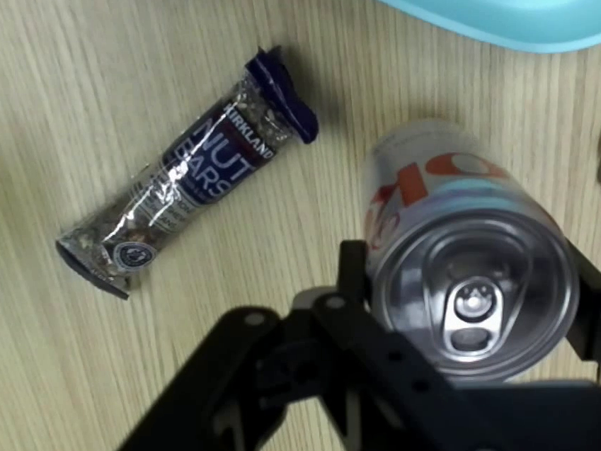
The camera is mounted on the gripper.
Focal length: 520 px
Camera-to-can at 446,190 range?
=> roughly 139 mm
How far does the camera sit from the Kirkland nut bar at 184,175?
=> roughly 248 mm
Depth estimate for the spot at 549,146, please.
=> roughly 236 mm
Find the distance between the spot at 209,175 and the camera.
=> roughly 246 mm
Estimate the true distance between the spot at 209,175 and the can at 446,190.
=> roughly 135 mm
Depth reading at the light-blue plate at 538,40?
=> roughly 202 mm
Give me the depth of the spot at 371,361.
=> roughly 95 mm
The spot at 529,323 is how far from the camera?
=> roughly 135 mm
